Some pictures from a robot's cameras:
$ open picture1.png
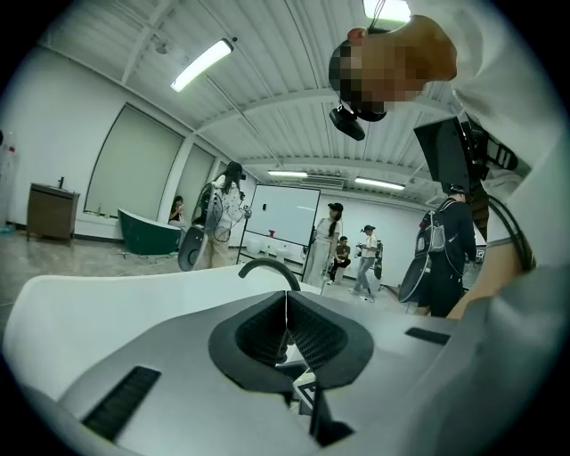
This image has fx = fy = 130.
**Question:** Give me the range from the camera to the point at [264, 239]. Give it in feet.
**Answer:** 14.9

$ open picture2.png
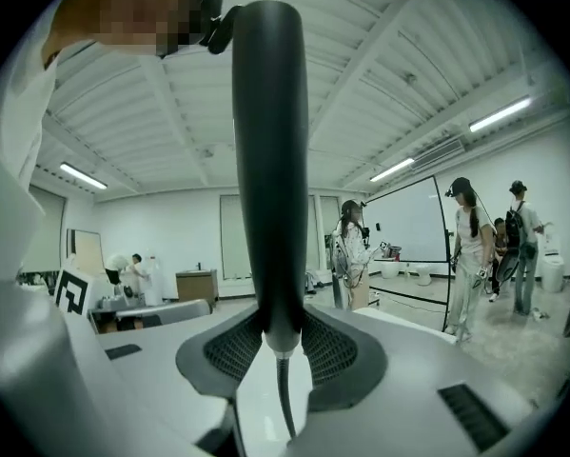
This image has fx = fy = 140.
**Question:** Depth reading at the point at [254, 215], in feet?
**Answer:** 0.2

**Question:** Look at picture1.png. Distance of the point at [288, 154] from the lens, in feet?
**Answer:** 15.3

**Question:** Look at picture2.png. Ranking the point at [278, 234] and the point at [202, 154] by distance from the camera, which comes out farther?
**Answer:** point at [202, 154]

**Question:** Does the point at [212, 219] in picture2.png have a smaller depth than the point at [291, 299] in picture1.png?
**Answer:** no

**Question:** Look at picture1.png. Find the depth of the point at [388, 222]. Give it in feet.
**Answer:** 16.4

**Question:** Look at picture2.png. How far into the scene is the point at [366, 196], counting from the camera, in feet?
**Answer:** 19.8

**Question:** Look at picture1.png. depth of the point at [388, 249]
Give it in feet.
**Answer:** 15.9

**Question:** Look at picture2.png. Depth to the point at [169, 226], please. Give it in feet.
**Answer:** 13.1

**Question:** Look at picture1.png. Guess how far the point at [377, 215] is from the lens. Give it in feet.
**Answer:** 16.9

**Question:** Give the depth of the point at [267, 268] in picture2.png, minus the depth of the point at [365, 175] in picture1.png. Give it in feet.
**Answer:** -14.7

